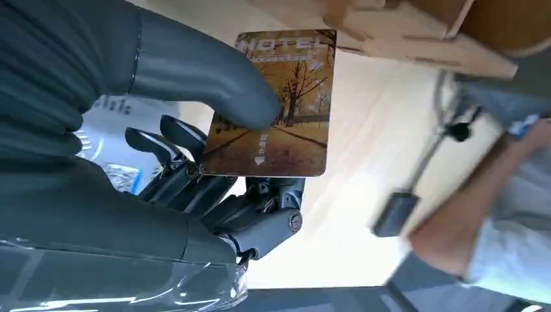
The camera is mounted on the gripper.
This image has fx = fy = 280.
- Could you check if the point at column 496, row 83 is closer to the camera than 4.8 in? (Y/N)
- N.
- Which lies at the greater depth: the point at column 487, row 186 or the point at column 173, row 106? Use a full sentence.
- When the point at column 487, row 186 and the point at column 173, row 106 are compared by camera distance, the farther is the point at column 487, row 186.
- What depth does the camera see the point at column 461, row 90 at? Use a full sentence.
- From where the picture was taken, the point at column 461, row 90 is about 12.4 in away.
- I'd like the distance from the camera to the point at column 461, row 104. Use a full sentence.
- The depth of the point at column 461, row 104 is 12.9 in.
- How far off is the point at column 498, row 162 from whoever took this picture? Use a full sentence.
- The camera sees the point at column 498, row 162 at a depth of 16.2 in.
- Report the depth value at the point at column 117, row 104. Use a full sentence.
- The point at column 117, row 104 is at a depth of 6.6 in.
